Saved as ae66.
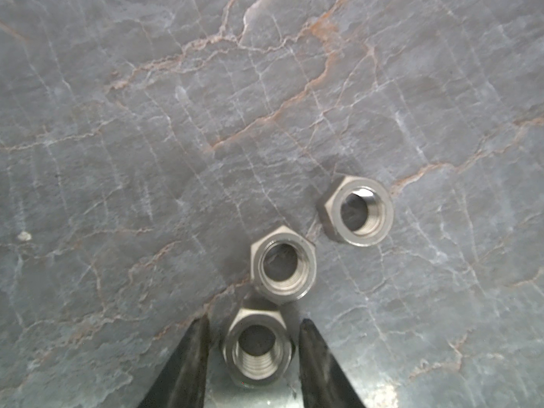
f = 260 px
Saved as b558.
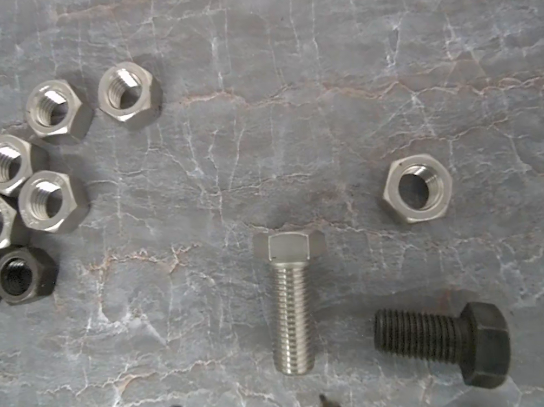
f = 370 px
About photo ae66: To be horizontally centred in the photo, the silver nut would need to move left.
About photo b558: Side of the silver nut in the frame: left.
